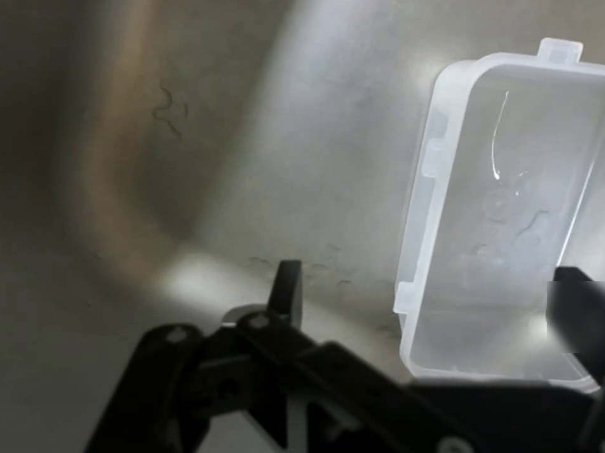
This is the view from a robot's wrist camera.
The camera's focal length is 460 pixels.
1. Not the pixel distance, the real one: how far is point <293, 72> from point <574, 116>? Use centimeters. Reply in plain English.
Point <293, 72> and point <574, 116> are 17.0 cm apart.
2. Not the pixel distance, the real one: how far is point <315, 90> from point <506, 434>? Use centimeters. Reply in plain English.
Point <315, 90> and point <506, 434> are 22.6 cm apart.
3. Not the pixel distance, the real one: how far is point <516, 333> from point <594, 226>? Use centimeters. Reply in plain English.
Point <516, 333> and point <594, 226> are 9.0 cm apart.
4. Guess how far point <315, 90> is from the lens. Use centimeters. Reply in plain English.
Seen from the camera, point <315, 90> lies at a depth of 27.1 cm.
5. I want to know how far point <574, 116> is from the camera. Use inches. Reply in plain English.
The camera is separated from point <574, 116> by 10.5 in.
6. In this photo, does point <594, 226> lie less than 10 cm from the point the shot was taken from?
No
